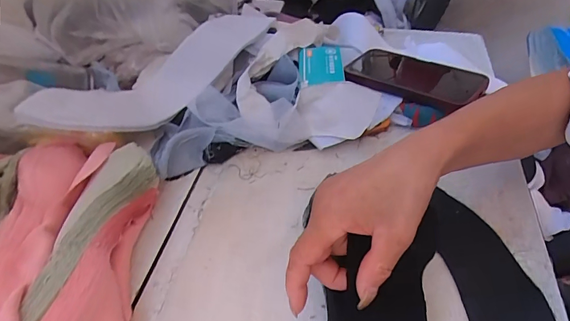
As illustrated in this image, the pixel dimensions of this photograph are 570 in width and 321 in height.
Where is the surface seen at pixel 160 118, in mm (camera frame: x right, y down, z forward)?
(-150, -51, 464)

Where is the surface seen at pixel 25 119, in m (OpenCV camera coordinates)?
(-0.240, -0.039, 0.366)

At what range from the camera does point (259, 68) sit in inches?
17.82

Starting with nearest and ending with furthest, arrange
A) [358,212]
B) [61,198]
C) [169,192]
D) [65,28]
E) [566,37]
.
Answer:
1. [358,212]
2. [61,198]
3. [169,192]
4. [65,28]
5. [566,37]

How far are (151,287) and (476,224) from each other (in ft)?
0.96

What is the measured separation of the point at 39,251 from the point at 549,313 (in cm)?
39.3

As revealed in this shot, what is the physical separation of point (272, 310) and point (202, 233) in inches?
4.00

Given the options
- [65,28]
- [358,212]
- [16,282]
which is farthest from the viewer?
[65,28]

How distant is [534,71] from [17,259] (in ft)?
3.84

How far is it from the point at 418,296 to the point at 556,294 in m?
0.12

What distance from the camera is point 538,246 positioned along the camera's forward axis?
32.1cm

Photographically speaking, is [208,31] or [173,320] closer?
[173,320]

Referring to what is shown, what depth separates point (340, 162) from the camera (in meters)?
0.41

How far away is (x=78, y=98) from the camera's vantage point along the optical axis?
15.97 inches

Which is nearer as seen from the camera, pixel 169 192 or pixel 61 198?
pixel 61 198

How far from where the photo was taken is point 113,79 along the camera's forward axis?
444 millimetres

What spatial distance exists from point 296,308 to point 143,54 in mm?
369

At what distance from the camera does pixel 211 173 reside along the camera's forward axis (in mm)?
409

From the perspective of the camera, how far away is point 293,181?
395 millimetres

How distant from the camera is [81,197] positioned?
337mm

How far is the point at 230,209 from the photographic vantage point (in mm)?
377

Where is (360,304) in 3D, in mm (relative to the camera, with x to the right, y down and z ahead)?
(52, 99, 258)

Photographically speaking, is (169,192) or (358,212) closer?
(358,212)
